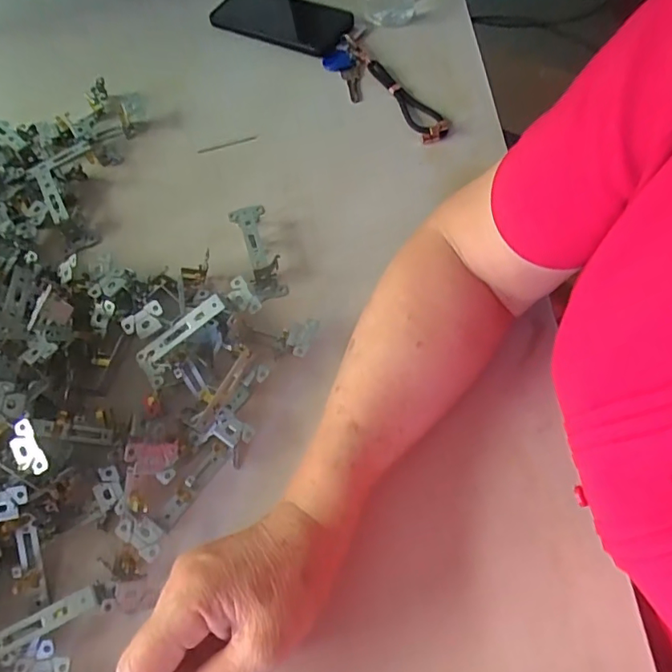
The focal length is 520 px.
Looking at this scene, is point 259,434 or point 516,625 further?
point 259,434

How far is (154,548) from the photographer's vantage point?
33.3cm

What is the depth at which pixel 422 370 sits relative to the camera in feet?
1.125

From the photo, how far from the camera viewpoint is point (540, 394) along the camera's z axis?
39.7 cm

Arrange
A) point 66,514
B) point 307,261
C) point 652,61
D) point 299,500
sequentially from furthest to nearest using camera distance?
point 307,261
point 66,514
point 299,500
point 652,61

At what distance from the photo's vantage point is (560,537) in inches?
13.52

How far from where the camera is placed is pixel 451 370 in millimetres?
354

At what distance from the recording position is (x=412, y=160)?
19.93 inches

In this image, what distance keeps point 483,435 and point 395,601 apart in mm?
124

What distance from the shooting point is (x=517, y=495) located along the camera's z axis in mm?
354

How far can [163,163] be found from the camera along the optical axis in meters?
0.533

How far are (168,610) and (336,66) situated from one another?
55.9 centimetres

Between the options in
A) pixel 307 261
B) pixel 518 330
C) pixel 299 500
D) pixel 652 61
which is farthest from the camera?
pixel 307 261

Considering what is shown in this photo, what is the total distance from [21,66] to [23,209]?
544mm

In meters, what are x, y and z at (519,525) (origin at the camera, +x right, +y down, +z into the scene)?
(0.122, 0.126, 0.347)

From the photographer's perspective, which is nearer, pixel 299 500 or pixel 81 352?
pixel 299 500

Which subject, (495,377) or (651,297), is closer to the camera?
(651,297)

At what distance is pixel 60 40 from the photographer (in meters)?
0.765

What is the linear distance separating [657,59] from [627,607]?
12.04 inches

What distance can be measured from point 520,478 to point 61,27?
829 millimetres

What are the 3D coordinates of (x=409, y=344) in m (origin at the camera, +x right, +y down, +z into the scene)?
(0.048, 0.006, 0.344)

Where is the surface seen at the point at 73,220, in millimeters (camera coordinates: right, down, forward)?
(-240, -106, 476)

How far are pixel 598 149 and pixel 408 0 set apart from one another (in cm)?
46.5
